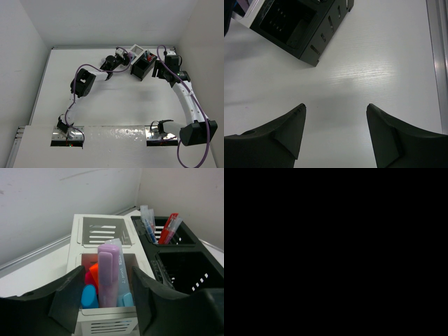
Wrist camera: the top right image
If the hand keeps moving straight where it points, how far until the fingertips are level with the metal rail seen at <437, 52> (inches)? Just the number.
8.3

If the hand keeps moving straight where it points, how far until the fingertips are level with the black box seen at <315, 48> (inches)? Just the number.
6.3

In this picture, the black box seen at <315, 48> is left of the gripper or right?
left

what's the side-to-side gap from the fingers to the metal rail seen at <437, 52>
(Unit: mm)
right: 261

